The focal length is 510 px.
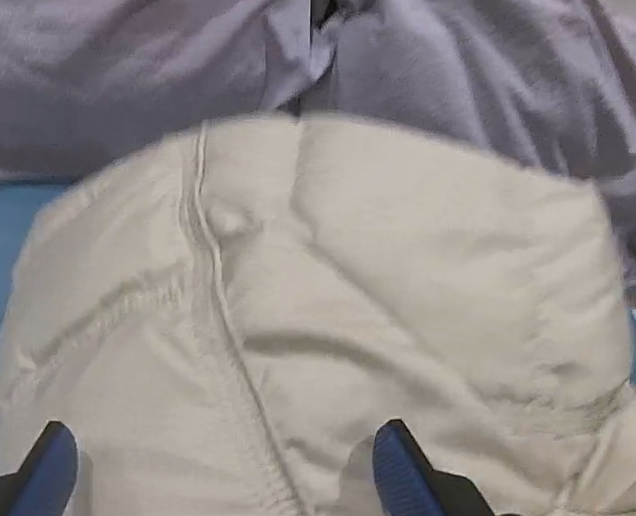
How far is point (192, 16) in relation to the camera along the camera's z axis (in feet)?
1.10

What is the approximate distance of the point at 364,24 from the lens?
0.38 metres

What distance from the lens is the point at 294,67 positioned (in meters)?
0.39

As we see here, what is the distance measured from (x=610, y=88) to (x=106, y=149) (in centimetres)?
47.3

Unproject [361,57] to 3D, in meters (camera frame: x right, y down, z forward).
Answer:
(0.040, -0.163, 0.390)

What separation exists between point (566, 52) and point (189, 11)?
1.041ft

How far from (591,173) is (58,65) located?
0.51 m

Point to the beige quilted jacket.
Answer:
[310,343]

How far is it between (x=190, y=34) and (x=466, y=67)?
0.737ft

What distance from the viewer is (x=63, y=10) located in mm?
284

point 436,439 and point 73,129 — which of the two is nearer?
point 436,439

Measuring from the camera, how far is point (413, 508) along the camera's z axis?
0.09 m

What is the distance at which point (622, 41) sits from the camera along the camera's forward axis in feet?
1.39

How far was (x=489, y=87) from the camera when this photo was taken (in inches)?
15.68

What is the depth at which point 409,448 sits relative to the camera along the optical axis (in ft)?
0.32

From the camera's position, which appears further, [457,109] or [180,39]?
[457,109]

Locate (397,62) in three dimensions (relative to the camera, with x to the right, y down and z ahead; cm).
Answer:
(6.8, -15.6, 38.1)

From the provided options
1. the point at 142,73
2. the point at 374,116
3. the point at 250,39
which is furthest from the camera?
the point at 374,116
